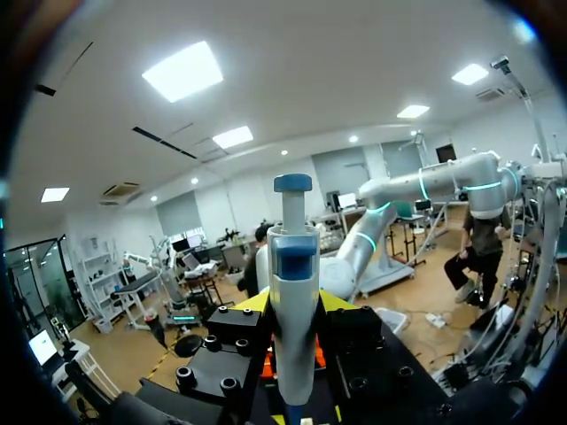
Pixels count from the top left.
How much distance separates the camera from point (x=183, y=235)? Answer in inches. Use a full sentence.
The depth of point (x=183, y=235) is 201.1 inches.
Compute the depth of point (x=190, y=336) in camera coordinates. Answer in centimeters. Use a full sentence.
The distance between the lens and point (x=190, y=336) is 135.5 centimeters.
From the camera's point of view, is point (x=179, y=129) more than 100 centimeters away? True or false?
true
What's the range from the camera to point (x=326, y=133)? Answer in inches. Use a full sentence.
Looking through the camera, point (x=326, y=133) is about 143.9 inches away.
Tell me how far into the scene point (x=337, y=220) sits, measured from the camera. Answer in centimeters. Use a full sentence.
In this image, the depth of point (x=337, y=220) is roughly 502.5 centimeters.
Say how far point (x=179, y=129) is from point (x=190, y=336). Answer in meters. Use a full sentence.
Measured point to point, point (x=179, y=129) and point (x=190, y=336) are 2.414 meters apart.
